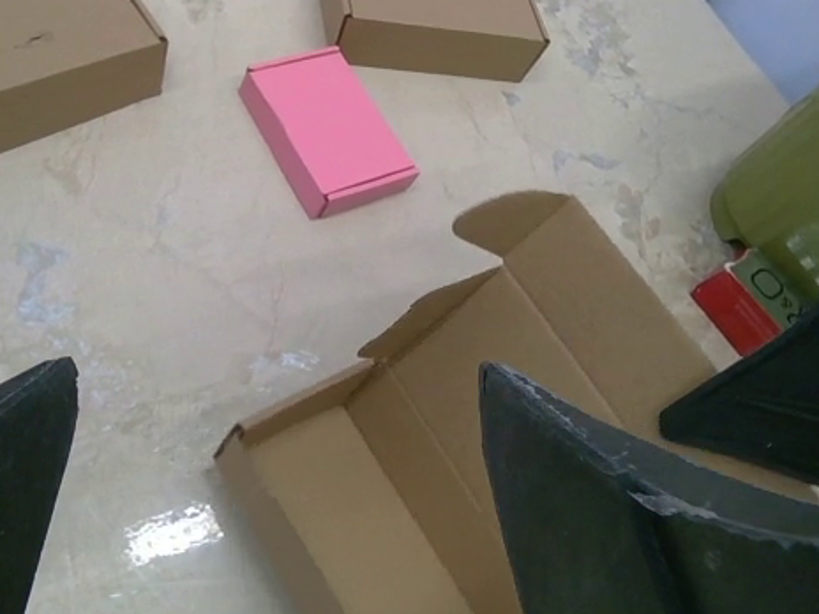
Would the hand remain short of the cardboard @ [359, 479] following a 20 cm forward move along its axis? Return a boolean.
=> false
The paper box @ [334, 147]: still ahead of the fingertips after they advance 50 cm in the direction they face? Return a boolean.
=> false
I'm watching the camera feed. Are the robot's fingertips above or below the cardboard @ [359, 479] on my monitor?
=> above
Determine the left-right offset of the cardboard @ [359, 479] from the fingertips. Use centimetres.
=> right by 3.6
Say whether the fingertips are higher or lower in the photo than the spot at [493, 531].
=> higher
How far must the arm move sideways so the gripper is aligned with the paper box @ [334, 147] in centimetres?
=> right by 2.6
